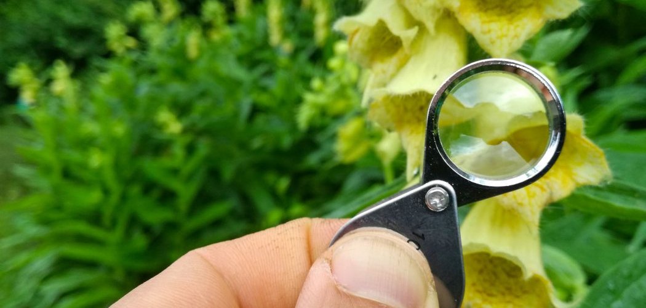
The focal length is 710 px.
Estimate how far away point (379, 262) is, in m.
0.12
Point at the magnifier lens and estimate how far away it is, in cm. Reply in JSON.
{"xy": [494, 125], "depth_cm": 11.9}
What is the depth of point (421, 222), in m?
0.12
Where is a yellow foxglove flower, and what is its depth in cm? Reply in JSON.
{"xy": [418, 86], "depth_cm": 12.6}
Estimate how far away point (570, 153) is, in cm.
12.2
